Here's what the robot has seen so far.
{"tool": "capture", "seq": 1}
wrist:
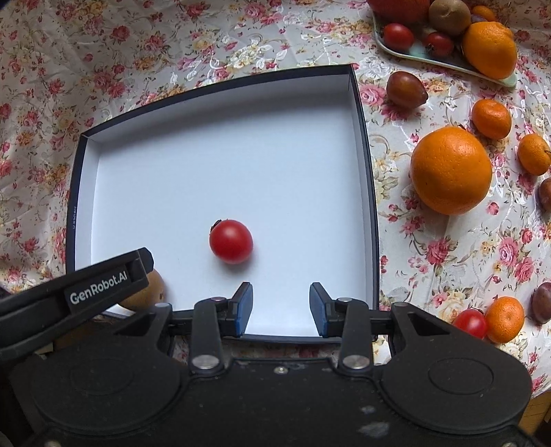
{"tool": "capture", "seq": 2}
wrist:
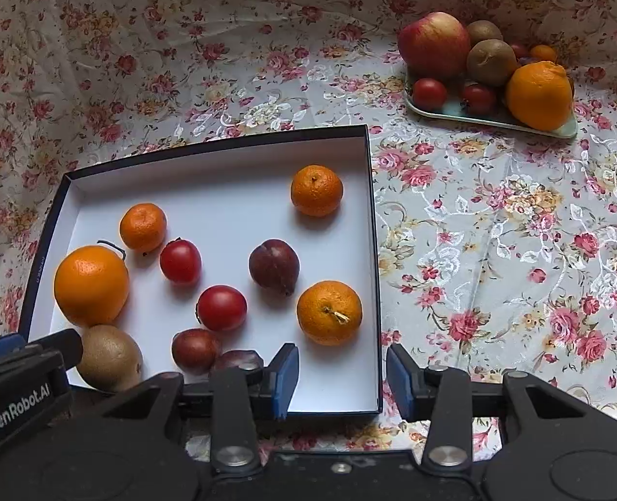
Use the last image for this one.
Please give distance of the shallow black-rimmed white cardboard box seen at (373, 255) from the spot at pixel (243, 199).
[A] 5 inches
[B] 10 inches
[A]

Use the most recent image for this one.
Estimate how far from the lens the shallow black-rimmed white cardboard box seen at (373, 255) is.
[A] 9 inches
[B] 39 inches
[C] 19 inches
[A]

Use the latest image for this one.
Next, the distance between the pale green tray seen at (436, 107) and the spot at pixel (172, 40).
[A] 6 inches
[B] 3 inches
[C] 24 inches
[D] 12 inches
[D]

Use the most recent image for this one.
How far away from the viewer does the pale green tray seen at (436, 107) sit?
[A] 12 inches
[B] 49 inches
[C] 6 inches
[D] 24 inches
[A]

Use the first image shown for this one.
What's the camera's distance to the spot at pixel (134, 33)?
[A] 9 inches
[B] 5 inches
[A]

